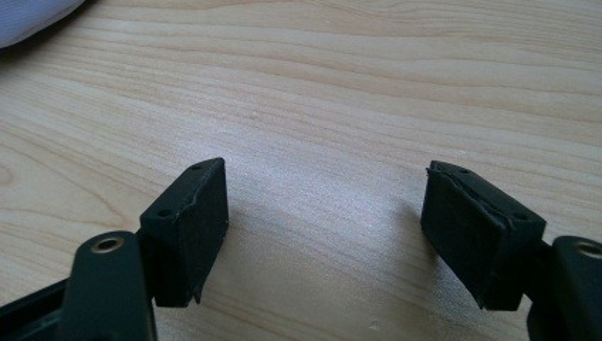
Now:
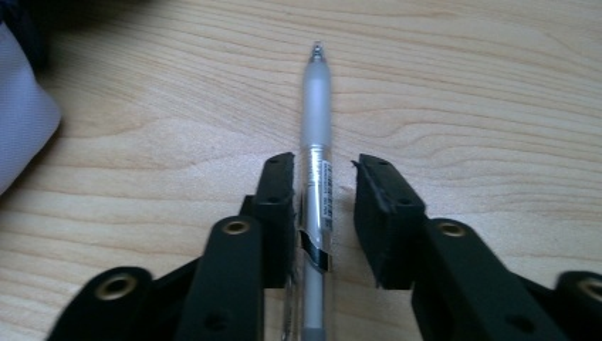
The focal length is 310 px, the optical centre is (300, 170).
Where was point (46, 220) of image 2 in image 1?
[108, 34]
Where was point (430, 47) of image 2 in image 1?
out of view
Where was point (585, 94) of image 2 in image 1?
out of view
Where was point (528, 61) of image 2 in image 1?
out of view
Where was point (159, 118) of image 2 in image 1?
out of view
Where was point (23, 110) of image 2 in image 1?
out of view
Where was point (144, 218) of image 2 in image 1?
[180, 33]
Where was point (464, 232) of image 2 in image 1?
on the gripper
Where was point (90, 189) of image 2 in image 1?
[140, 18]
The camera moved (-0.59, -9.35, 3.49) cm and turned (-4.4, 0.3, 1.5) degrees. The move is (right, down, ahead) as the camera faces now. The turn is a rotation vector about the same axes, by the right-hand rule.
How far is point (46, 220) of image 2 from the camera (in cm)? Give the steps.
Same point in image 1: (108, 34)
Lens distortion: small
Without the rotation = (108, 34) rotated by (4.4, -0.3, -1.5) degrees = (95, 9)
Shift in y = 9 - 220 = -211 px
Pixels from centre = 9 - 170 = -161 px
Depth = (focal length × move down - pixels from centre × move ahead) / shift = (310 × (-9.35) - (-161) × 3.49) / (-211) = (-2898.5 - (-561.89)) / (-211) = -2336.61 / (-211) = 11.1 cm
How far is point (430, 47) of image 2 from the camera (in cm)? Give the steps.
Same point in image 1: out of view, so can't triangulate
Depth ≈ 14.4 cm
